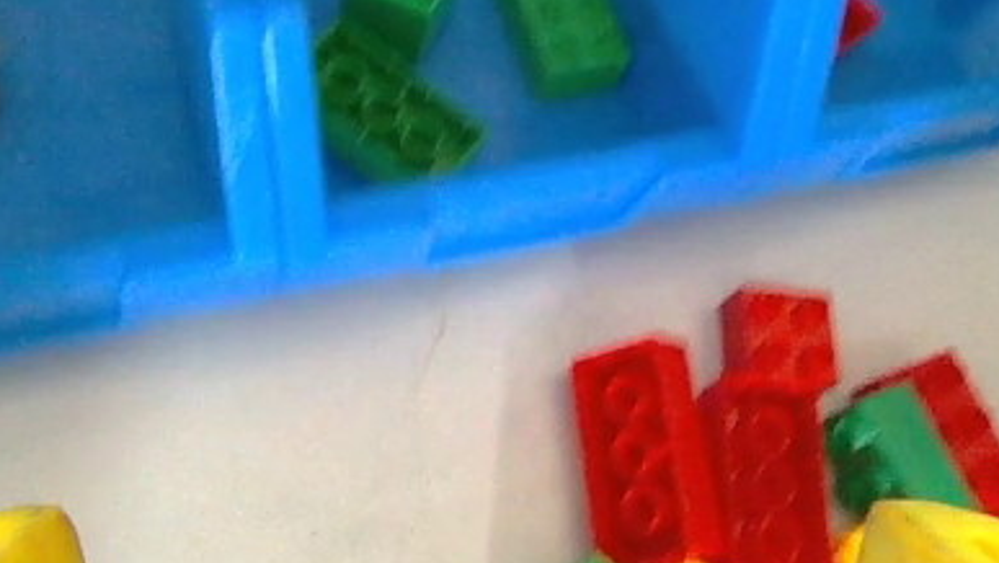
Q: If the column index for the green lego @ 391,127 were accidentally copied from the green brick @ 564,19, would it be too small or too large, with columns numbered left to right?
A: too large
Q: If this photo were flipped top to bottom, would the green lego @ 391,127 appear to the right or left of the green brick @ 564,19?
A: left
